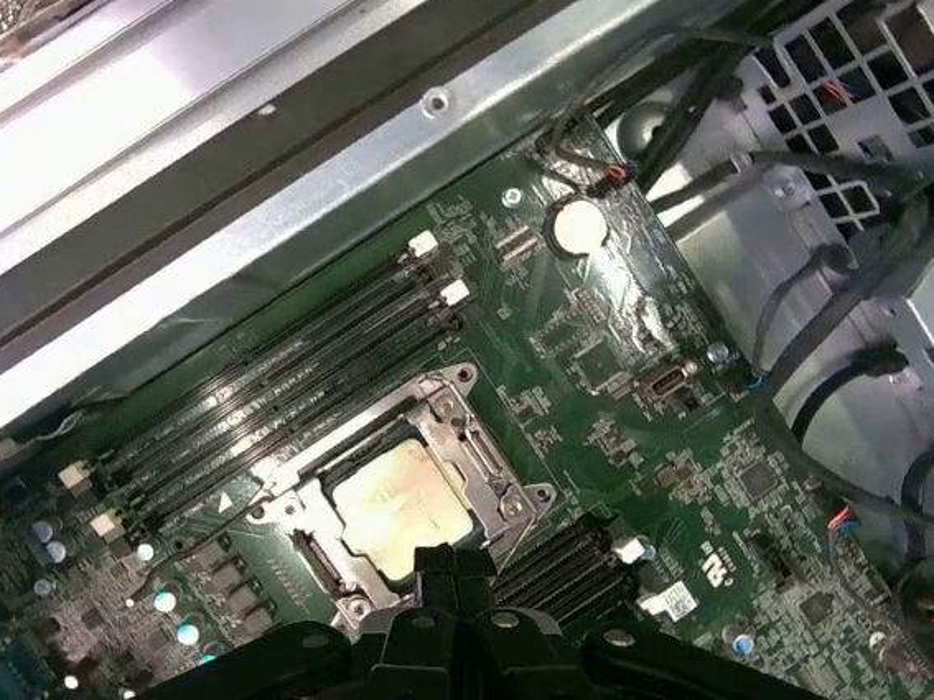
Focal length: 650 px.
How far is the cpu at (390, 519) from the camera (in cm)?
24.6
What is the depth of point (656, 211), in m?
0.27
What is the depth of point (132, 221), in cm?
9.6
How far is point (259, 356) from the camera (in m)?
0.24
